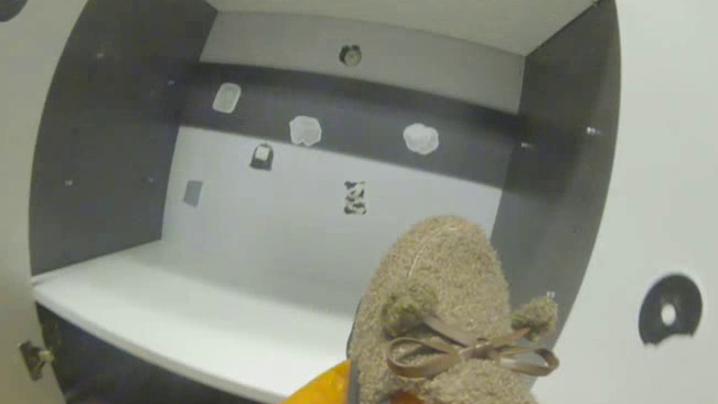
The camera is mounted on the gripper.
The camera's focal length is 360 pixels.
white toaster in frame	no
